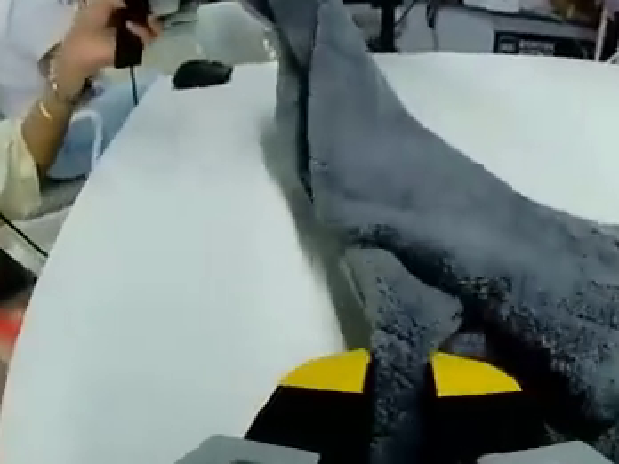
Q1. From this vantage point, how far off is the towel at 513,272? Round it.
A1. About 0.14 m

Q2. Pick the farther one: the spot at pixel 123,242 or the tabletop at 157,290.
A2. The spot at pixel 123,242

Q3. The tabletop at 157,290 to the towel at 513,272, how far? Round it.
A3. About 0.18 m

